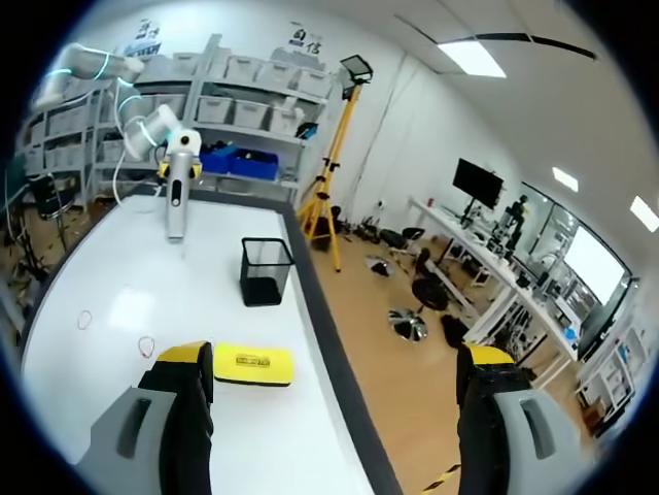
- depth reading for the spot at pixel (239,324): 32 cm.
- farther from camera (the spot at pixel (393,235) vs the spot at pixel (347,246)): The spot at pixel (347,246).
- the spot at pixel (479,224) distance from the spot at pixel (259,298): 325 cm.
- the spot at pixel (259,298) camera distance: 36 cm.
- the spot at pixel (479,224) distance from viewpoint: 266 cm.
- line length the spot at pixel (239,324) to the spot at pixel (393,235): 188 cm.
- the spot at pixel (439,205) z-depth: 249 cm.
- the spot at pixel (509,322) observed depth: 191 cm.
